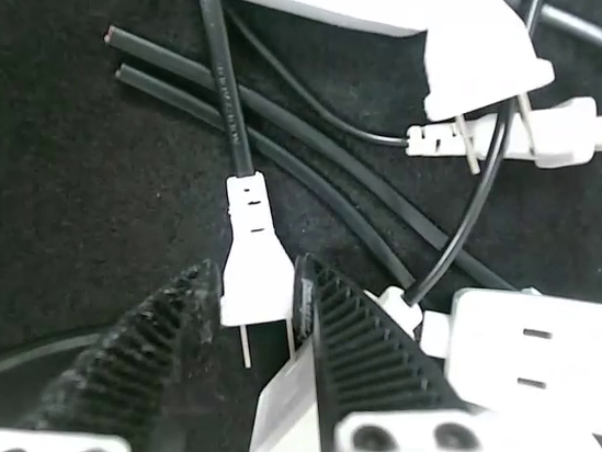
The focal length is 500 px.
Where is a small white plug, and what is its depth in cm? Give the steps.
Location: (259, 272)
Opposite edges: (225, 269), (293, 269)
Span in pixels = 293 - 225 = 68 px
Actual span ≈ 1.7 cm
Distance from the camera = focal length · actual span / span in pixels = 500 · 1.7 / 68 = 12.5 cm
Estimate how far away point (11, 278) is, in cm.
13.5
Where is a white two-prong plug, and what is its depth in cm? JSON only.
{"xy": [480, 59], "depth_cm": 10.1}
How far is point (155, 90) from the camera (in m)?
0.122
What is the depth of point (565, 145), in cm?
11.1
